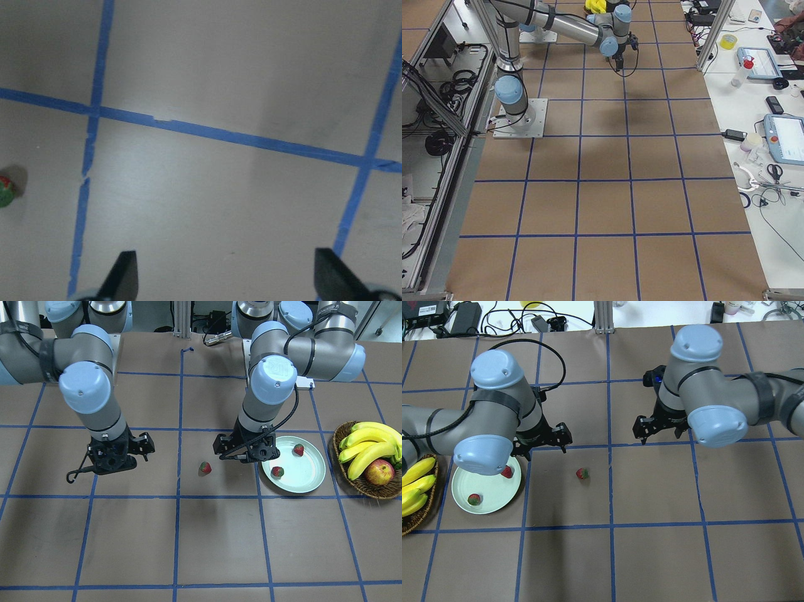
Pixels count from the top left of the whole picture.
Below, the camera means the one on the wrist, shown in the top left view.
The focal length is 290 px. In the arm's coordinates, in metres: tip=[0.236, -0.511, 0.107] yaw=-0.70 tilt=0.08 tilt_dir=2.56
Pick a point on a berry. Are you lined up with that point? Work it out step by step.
Berry: pixel (5, 190)
Going straight down, the gripper lands at: (226, 200)
Offset right in the picture ≈ -0.209 m
Offset up in the picture ≈ 0.011 m
Picture right, in the arm's axes = (cos(yaw), sin(yaw)) = (cos(-0.70), sin(-0.70)) = (0.765, -0.644)
Picture up, in the arm's axes = (-sin(yaw), cos(yaw)) = (0.644, 0.765)
Move = offset right · picture right + offset up · picture up = -0.209 · (0.765, -0.644) + 0.011 · (0.644, 0.765) = (-0.153, 0.143) m
Target = tip + move = (0.236, -0.511) + (-0.153, 0.143) = (0.083, -0.368) m
Distance to move = √((-0.153)² + 0.143²) = 0.209 m
Lined up (within 0.02 m)? 0.209 ≥ 0.02, so no
